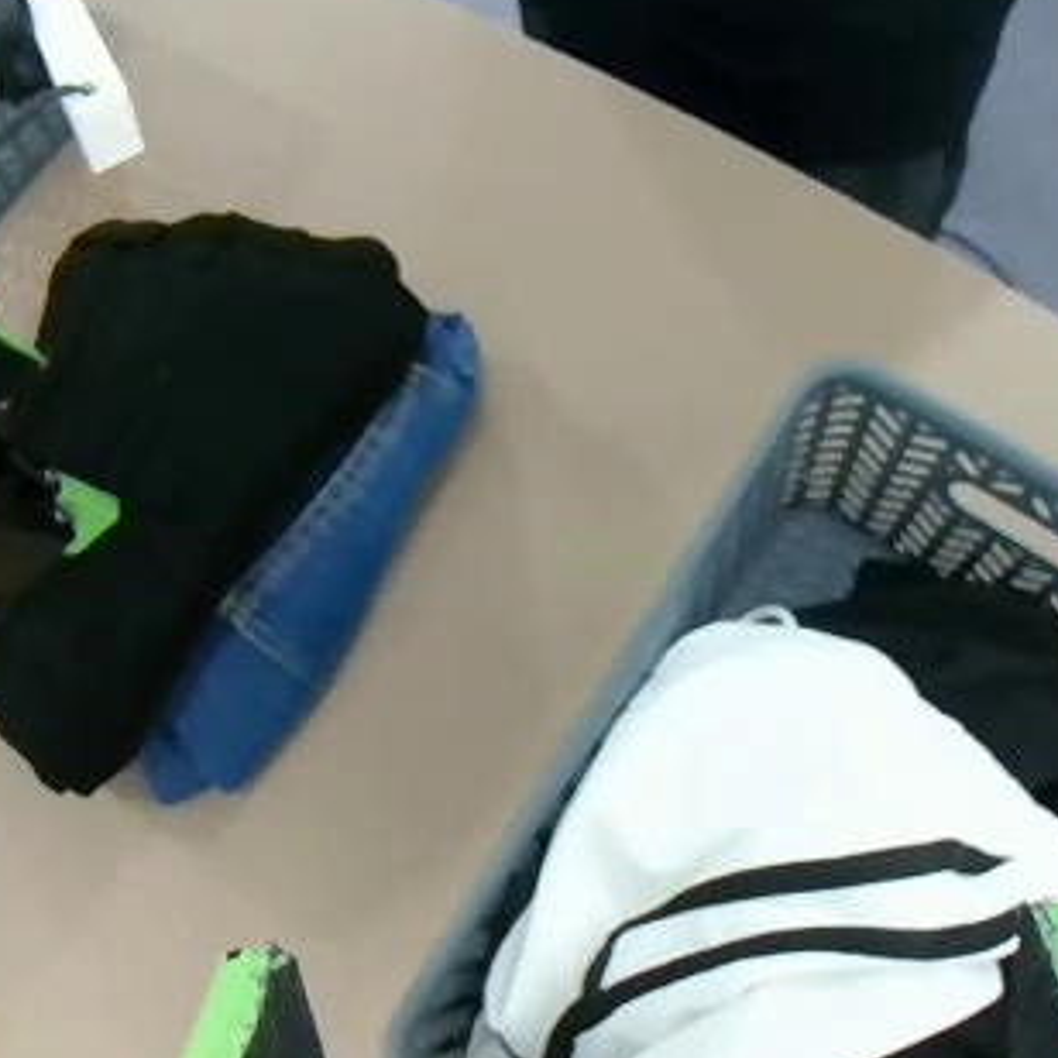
Measured from the camera's view, what's the offset of the white garment at (771, 747) from the black garment at (221, 348) in left/right, up/down and forward/back? Report lengths in m. Round it. Count left and down and forward as positive. Format: JSON
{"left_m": -0.21, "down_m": 0.15, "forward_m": -0.05}
Moving the jeans at (276, 644) toward the black garment at (221, 348): up or down, as seen in the picture? Format: JSON
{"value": "up"}
Compared with the jeans at (276, 644), which side is the white garment at (771, 747) on in the image, left or right? Format: JSON
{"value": "right"}
